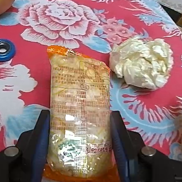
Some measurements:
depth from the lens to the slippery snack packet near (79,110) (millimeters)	114
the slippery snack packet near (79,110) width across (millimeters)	38
